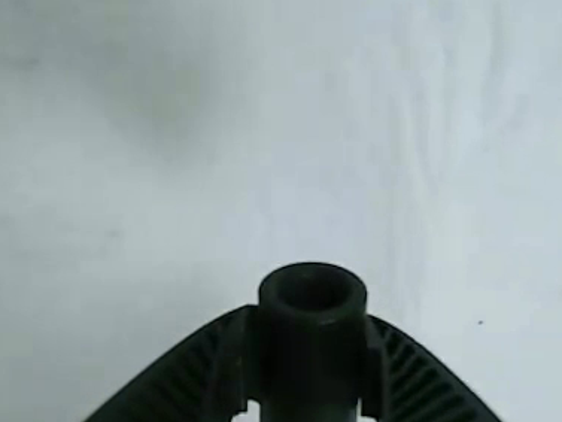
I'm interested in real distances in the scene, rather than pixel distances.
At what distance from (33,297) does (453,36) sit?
0.14 meters

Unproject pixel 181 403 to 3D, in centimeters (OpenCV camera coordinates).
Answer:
(-1.6, 3.0, 10.7)

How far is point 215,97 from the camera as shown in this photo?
0.606 feet

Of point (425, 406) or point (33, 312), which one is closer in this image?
point (425, 406)

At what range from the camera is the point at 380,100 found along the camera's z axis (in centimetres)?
18.0

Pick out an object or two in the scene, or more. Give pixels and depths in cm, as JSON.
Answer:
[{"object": "sleeve", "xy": [312, 394], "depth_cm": 12.9}]

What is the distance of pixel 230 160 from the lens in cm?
19.0

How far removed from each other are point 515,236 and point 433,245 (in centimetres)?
2.4

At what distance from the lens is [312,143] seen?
7.33 inches

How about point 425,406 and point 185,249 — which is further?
point 185,249

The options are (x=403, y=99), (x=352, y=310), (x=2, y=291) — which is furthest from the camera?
(x=2, y=291)

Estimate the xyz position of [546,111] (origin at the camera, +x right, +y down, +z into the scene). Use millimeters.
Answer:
(71, -27, 177)

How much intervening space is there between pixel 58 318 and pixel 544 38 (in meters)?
0.16

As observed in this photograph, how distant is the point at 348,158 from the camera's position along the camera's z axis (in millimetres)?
186

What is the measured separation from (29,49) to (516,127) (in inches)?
5.17

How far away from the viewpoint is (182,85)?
185mm

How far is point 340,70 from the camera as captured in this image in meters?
0.18

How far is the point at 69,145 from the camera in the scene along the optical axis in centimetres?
19.4
